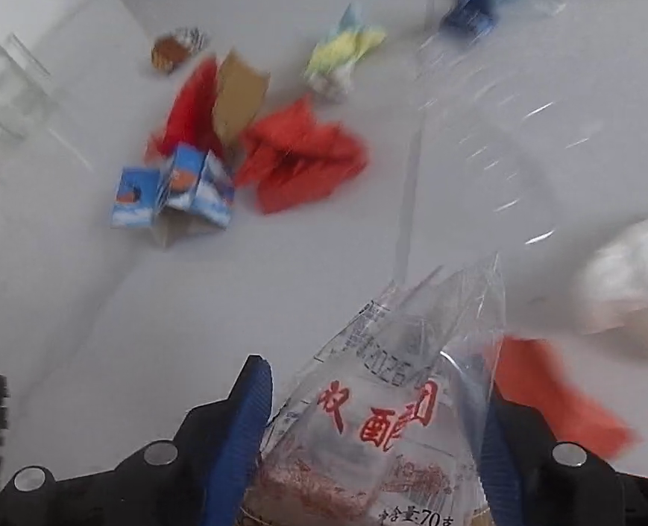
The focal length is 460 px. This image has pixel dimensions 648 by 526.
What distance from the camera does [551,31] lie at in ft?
0.94

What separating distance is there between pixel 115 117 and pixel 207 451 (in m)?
0.46

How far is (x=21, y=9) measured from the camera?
69.4 centimetres

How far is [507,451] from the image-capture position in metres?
0.08

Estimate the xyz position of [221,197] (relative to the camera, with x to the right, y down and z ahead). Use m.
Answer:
(-0.069, -0.044, 0.305)

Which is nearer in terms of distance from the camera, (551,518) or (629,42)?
(551,518)

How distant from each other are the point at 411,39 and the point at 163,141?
0.20m

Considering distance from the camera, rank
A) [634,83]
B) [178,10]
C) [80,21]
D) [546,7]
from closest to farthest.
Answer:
[634,83] < [546,7] < [178,10] < [80,21]

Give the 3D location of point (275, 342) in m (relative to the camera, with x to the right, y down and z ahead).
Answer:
(-0.027, 0.044, 0.255)

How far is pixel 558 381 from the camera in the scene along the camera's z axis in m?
0.17

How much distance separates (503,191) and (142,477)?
0.23 metres

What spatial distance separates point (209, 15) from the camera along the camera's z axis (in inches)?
18.75

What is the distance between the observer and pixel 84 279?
343mm

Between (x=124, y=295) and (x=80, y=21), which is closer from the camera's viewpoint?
(x=124, y=295)

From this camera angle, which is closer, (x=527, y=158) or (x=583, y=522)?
(x=583, y=522)

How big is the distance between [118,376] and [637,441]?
309mm

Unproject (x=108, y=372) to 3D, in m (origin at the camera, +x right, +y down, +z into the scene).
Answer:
(-0.152, 0.076, 0.292)

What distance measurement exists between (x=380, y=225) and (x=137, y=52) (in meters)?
0.44

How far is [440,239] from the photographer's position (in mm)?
246

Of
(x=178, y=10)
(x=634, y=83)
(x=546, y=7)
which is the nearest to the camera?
(x=634, y=83)

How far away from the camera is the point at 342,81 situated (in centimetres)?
31.0

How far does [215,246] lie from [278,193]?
57 millimetres

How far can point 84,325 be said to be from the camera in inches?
12.63
